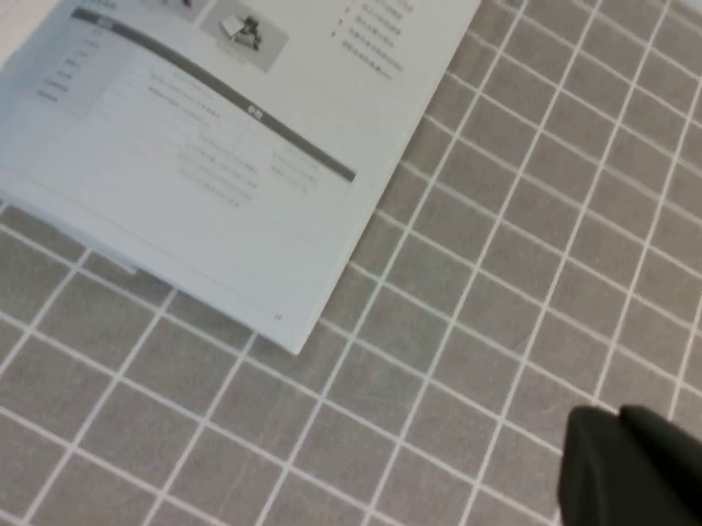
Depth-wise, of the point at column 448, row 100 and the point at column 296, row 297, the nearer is the point at column 296, row 297.
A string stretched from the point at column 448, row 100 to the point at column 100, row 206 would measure 23 cm.
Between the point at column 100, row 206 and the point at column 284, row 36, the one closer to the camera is the point at column 100, row 206.
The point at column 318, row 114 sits 39 cm from the camera.
